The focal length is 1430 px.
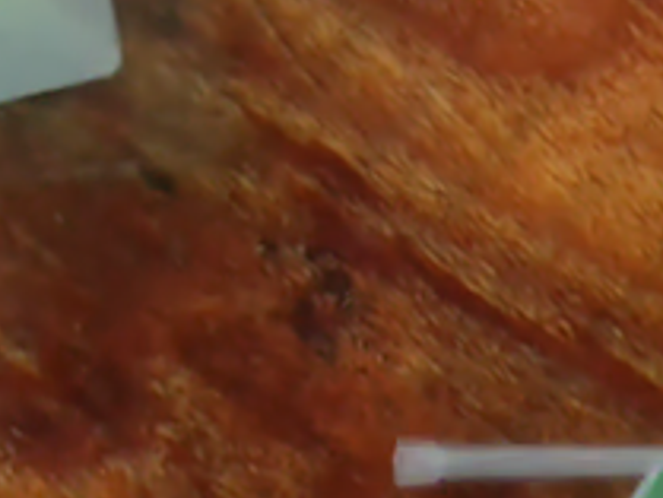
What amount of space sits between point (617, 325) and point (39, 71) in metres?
0.254

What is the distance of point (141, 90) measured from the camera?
2.064 feet

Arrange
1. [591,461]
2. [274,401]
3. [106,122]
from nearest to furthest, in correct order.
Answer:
[591,461] → [274,401] → [106,122]

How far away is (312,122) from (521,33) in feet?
0.311

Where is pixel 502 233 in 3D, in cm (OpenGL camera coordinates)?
(6.9, 0.6, -57.8)

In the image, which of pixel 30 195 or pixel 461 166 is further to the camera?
pixel 30 195

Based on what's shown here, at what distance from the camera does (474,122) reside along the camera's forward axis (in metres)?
0.589

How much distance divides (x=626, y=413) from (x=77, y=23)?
10.46 inches

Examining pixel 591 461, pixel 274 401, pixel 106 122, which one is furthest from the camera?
pixel 106 122

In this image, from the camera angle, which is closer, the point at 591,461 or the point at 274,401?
the point at 591,461

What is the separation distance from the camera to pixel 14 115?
64.2 cm

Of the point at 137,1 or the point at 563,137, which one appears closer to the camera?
the point at 563,137

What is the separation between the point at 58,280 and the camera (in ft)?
2.050

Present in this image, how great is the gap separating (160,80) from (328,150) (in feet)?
0.262

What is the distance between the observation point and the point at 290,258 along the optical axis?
60.0 cm

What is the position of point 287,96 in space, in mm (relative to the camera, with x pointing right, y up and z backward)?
(-18, 64, -612)

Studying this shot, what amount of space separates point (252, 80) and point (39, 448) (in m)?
0.173

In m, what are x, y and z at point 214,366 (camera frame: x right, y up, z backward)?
(-0.047, -0.048, -0.602)

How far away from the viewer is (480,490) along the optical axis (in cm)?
56.5

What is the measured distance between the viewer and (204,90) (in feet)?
2.039

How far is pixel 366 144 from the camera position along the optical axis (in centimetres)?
59.9

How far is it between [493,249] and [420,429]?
0.078 m

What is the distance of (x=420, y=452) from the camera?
1.882ft
